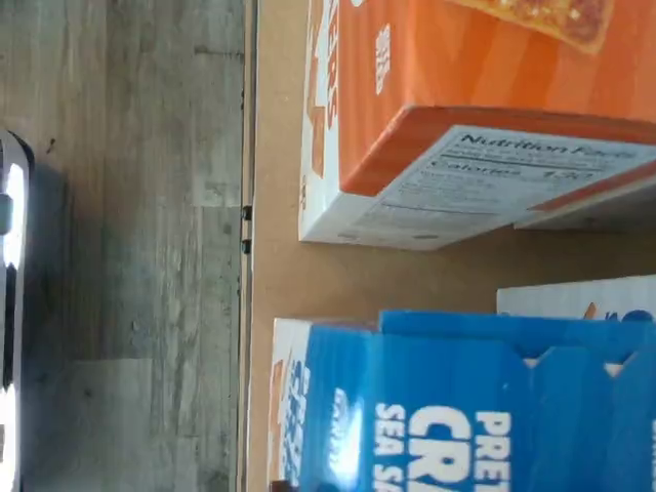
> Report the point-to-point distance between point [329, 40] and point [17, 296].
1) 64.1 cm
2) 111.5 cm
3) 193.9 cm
1
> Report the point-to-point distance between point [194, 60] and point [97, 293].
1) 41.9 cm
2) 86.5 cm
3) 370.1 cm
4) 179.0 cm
1
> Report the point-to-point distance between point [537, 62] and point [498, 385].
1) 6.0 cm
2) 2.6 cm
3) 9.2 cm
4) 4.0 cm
1
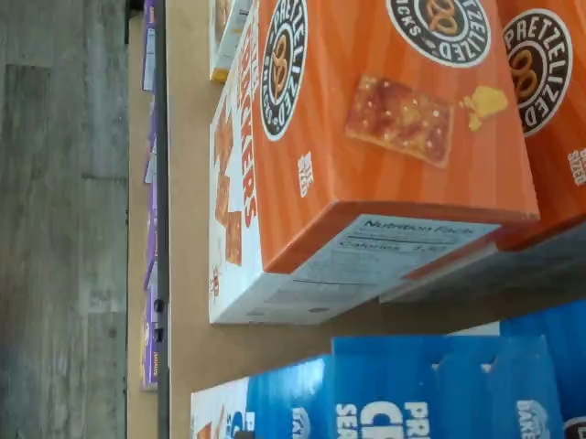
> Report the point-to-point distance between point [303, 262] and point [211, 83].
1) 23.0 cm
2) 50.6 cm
1
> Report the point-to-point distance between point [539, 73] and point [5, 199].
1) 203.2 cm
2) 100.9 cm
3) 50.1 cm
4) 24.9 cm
2
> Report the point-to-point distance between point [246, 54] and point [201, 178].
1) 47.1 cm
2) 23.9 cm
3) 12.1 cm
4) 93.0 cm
3
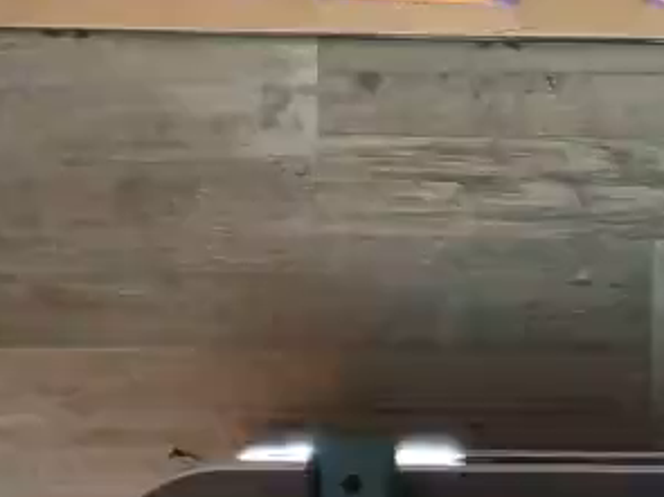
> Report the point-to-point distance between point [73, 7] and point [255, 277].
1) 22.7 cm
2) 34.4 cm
1
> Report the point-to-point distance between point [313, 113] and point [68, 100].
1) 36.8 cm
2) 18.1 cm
2
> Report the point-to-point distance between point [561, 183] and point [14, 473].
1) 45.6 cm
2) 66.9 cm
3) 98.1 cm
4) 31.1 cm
1
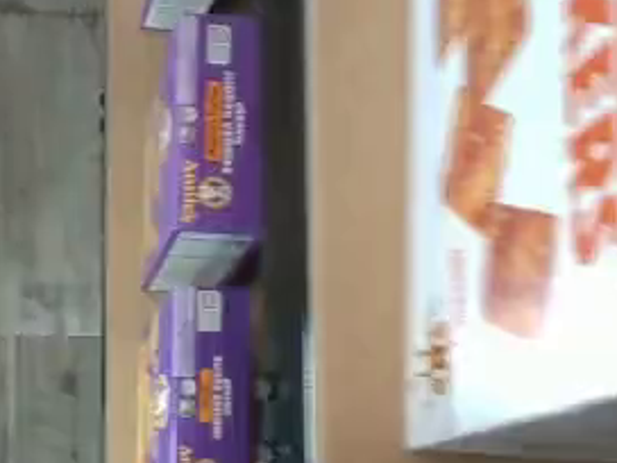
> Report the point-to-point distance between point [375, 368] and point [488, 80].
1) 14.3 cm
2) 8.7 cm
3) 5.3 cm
2
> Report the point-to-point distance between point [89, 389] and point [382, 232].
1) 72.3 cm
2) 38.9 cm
1
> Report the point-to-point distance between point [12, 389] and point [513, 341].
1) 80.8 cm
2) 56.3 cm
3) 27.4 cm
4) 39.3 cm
1
